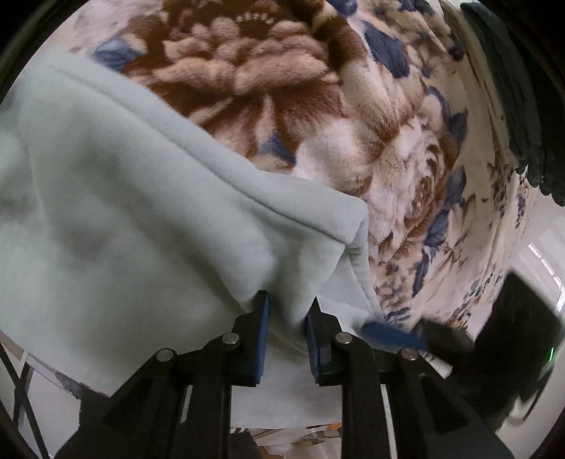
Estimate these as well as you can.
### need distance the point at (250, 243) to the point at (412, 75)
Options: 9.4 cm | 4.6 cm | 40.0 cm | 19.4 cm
19.4 cm

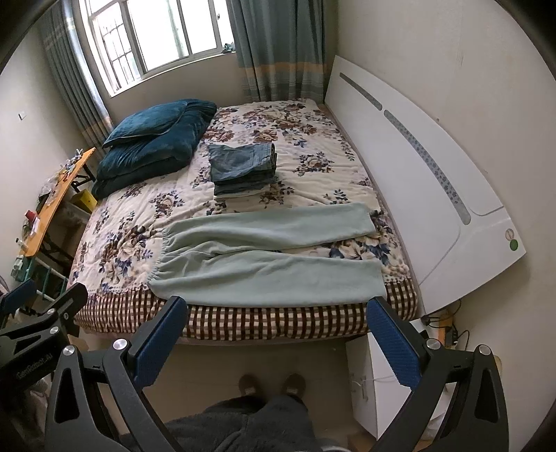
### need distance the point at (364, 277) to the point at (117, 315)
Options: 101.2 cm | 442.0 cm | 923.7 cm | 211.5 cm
101.2 cm

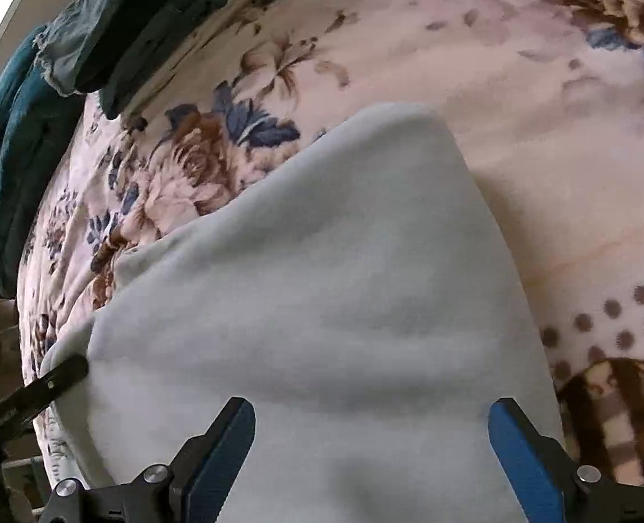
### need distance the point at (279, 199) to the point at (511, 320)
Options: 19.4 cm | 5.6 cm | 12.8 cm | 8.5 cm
12.8 cm

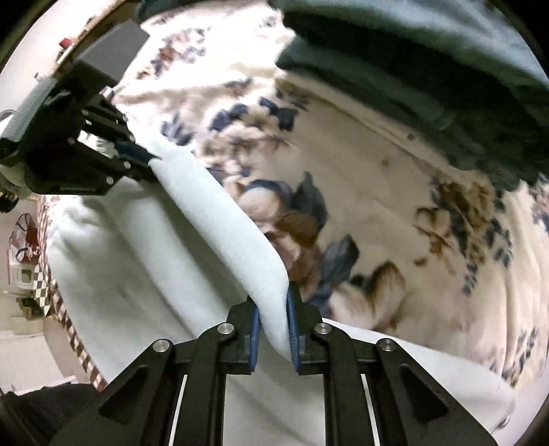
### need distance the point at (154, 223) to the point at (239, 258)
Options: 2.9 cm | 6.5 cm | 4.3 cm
6.5 cm

